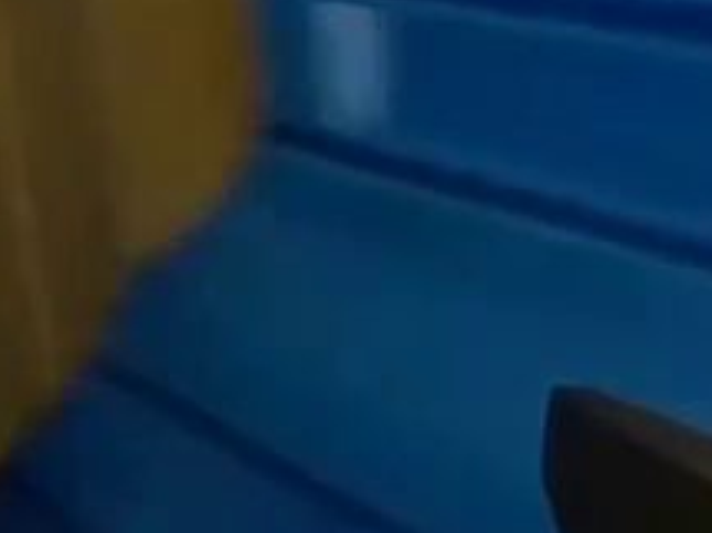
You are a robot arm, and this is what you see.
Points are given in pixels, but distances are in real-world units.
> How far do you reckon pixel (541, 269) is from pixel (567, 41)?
Pixel (541, 269) and pixel (567, 41) sit about 3.3 centimeters from each other.
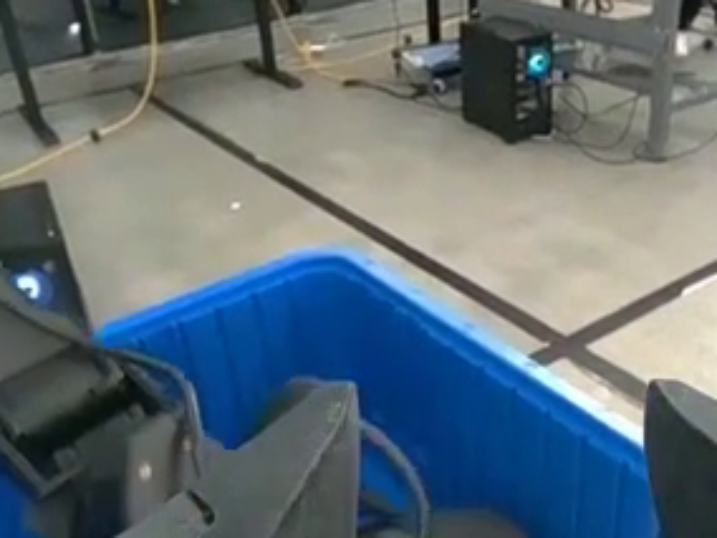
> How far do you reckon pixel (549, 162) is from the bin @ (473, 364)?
Pixel (549, 162) and the bin @ (473, 364) sit about 299.5 centimeters from each other.
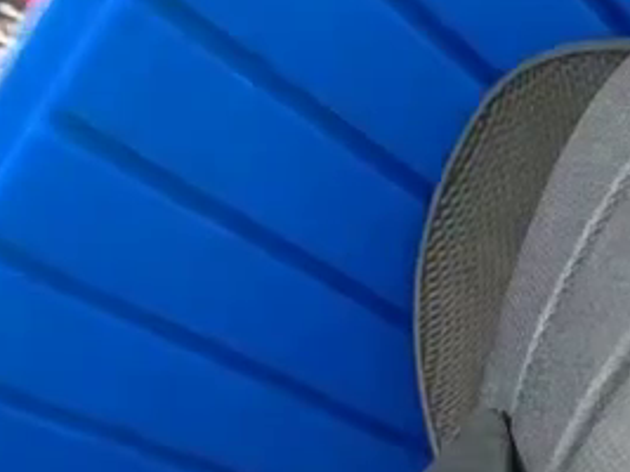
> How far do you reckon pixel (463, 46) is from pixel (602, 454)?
Pixel (463, 46) and pixel (602, 454) sit about 12.0 centimeters from each other.
